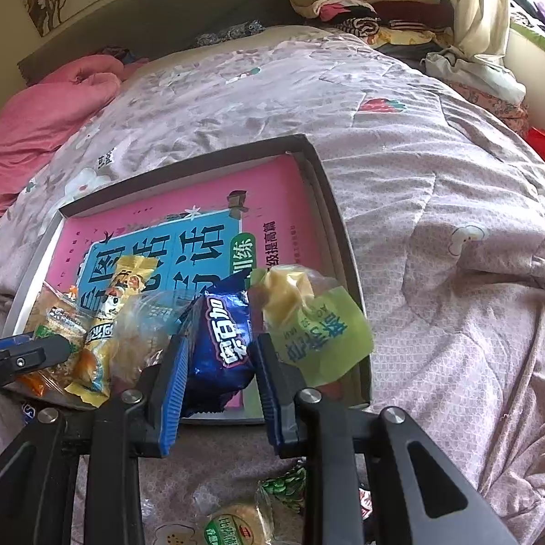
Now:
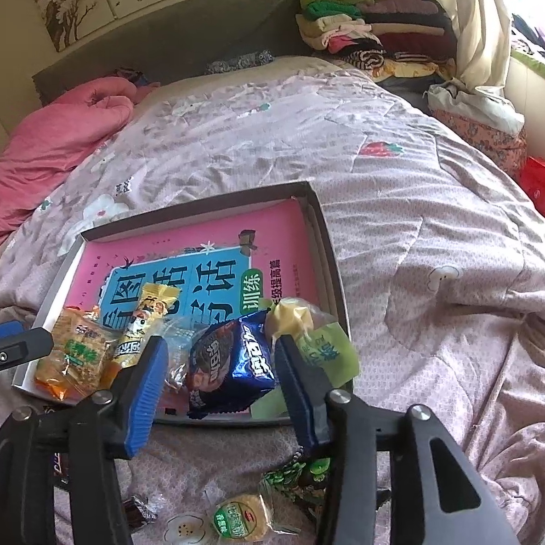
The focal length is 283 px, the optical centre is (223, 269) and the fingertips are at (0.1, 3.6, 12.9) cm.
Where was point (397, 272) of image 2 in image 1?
[414, 232]
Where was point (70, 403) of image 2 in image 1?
[51, 399]
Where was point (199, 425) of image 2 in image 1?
[183, 422]
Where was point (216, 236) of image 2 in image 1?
[202, 200]
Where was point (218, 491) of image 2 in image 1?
[210, 497]
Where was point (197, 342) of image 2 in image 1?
[176, 321]
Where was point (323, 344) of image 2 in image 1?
[326, 316]
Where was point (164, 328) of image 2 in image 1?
[138, 306]
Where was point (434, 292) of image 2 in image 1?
[456, 256]
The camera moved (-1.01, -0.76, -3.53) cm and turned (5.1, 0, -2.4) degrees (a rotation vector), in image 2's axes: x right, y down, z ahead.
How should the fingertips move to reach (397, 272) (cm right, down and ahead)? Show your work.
In image 1: (414, 232)
Lens distortion: too large to triangulate
Estimated depth ≈ 18.9 cm
Right of the camera ≈ 13.5 cm
Down from the camera ≈ 0.2 cm
From the fingertips = (right, down, depth) - fingertips = (13.5, 0.2, 18.9) - (0.1, 3.6, 12.9) = (13.4, -3.4, 6.0) cm
Would the fingertips close on that exact spot? no
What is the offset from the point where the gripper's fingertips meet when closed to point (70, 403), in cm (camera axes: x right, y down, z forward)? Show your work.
In image 1: (51, 399)
Lens distortion: too large to triangulate
Estimated depth ≈ 18.2 cm
Right of the camera ≈ -12.1 cm
Down from the camera ≈ 10.7 cm
From the fingertips = (right, down, depth) - fingertips = (-12.1, 10.7, 18.2) - (0.1, 3.6, 12.9) = (-12.2, 7.1, 5.3) cm
Would the fingertips close on that exact spot? no
